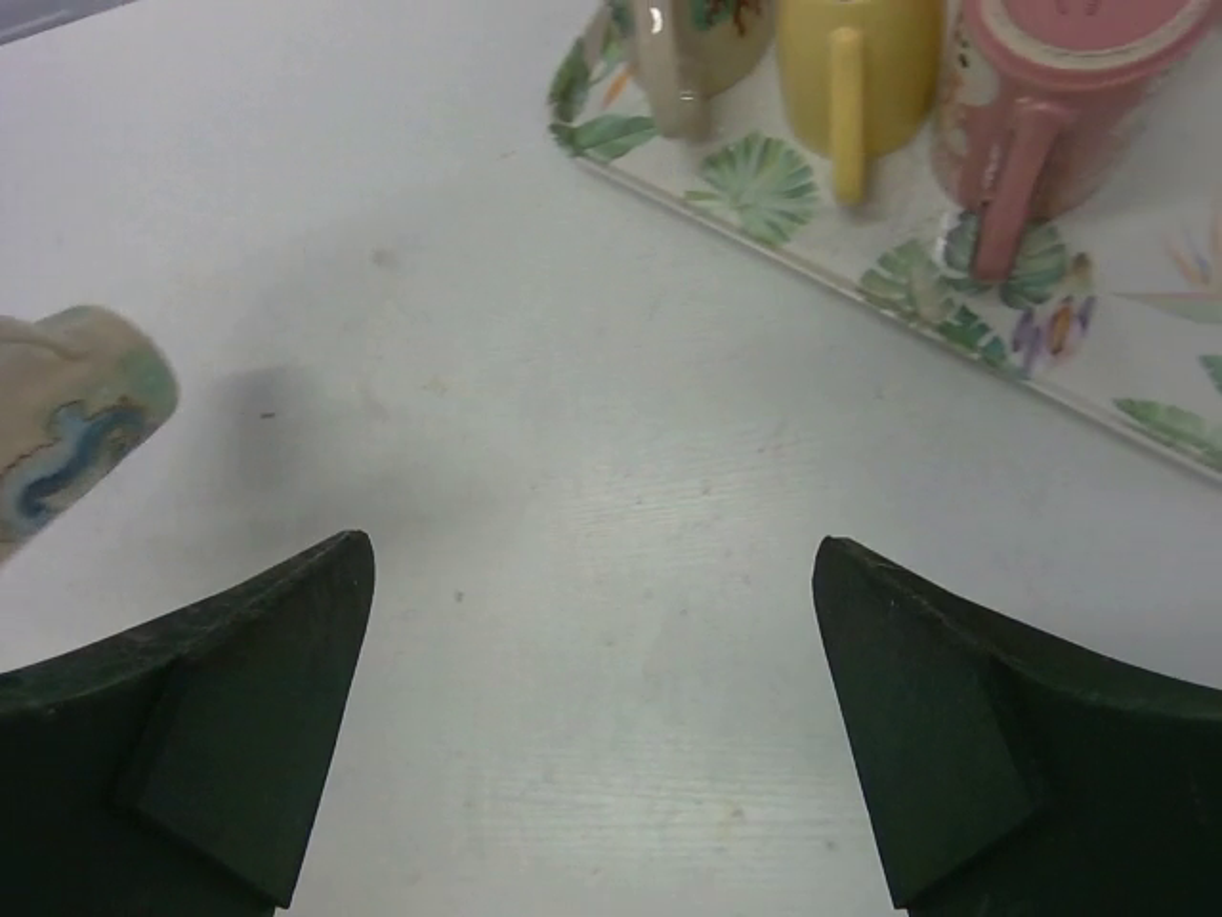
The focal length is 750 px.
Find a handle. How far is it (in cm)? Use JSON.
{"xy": [1041, 123], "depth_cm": 28.0}
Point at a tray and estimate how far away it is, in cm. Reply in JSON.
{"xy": [1104, 319], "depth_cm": 35.3}
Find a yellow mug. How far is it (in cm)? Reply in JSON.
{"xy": [860, 58], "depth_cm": 31.9}
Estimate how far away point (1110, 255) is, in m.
0.356
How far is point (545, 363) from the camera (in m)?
0.440
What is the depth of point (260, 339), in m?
0.503
